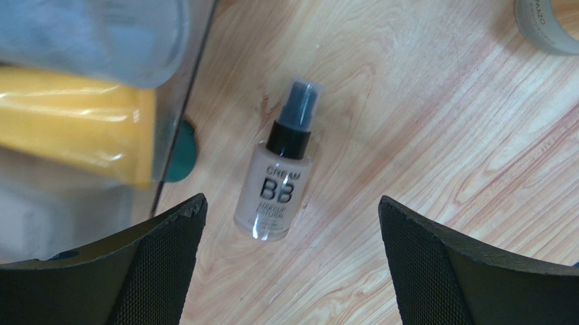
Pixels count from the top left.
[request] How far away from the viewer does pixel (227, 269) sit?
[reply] Approximately 23.2 centimeters.
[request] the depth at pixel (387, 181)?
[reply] Approximately 18.4 centimeters.
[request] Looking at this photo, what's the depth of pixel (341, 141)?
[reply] Approximately 18.5 centimeters.
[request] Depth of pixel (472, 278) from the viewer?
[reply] Approximately 7.2 centimeters.
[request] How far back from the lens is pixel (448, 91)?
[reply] Approximately 16.3 centimeters.
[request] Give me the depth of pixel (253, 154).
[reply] Approximately 17.2 centimeters.
